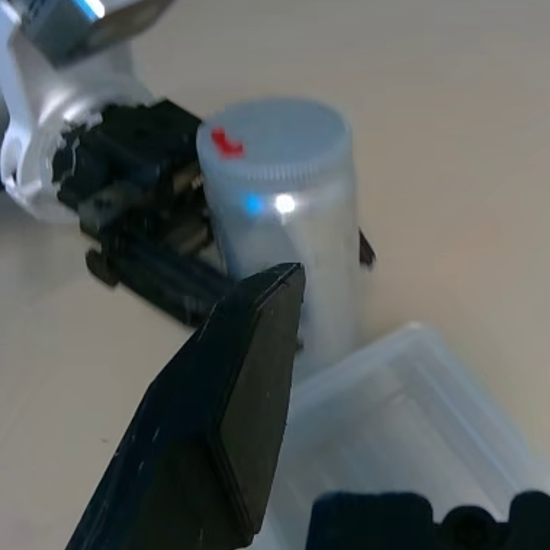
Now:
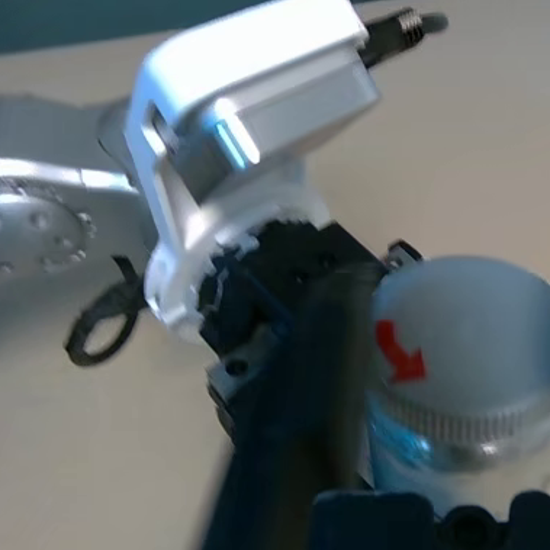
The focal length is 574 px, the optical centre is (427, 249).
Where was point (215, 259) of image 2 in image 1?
[65, 134]
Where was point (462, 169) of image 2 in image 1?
[378, 99]
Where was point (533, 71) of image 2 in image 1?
[452, 10]
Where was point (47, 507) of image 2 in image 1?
out of view
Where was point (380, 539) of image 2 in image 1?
on the gripper
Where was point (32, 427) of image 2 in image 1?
out of view
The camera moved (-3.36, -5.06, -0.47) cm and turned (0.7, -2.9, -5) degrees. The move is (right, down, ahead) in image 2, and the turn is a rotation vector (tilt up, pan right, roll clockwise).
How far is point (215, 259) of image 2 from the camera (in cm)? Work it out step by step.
Same point in image 1: (65, 134)
Lens distortion: small
Corrected for the turn = (65, 134) rotated by (-0.7, 2.9, 5) degrees = (116, 116)
Disparity in y = 116 − 259 = -143 px
Pixels from centre = 116 − 249 = -133 px
Depth = (focal length × move down − pixels from centre × move ahead) ÷ disparity = (574 × (-5.06) − (-133) × (-0.47)) ÷ (-143) = (-2904.44 − 62.51) ÷ (-143) = -2966.95 ÷ (-143) = 20.7 cm
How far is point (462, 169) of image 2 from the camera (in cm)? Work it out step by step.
Same point in image 1: (378, 99)
Lens distortion: small
Corrected for the turn = (378, 99) rotated by (-0.7, 2.9, 5) degrees = (420, 104)
Disparity in y = 104 − 169 = -65 px
Pixels from centre = 104 − 249 = -145 px
Depth = (focal length × move down − pixels from centre × move ahead) ÷ disparity = (574 × (-5.06) − (-145) × (-0.47)) ÷ (-65) = (-2904.44 − 68.15) ÷ (-65) = -2972.59 ÷ (-65) = 45.7 cm
